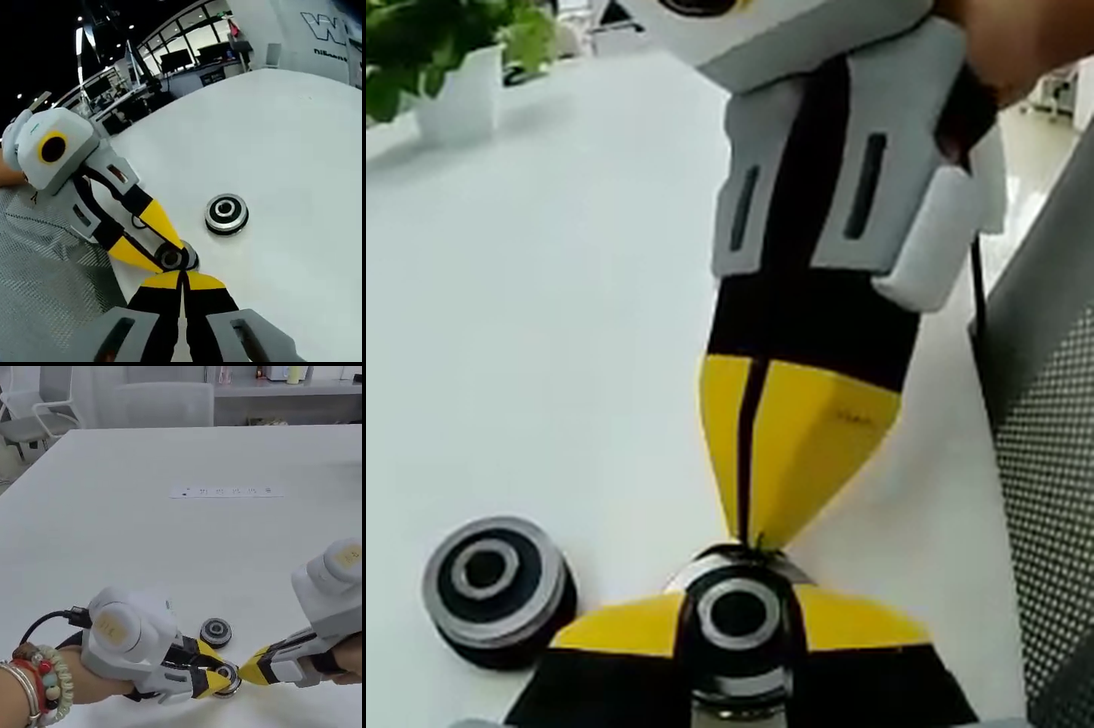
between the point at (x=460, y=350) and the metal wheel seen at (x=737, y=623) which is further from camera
The point at (x=460, y=350).
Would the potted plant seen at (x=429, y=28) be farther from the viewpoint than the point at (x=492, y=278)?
Yes.
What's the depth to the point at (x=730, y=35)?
Approx. 5.0 inches.
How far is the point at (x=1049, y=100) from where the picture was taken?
Approx. 153.2 inches.
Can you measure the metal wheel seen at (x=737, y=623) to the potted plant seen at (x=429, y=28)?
Approx. 30.6 inches.
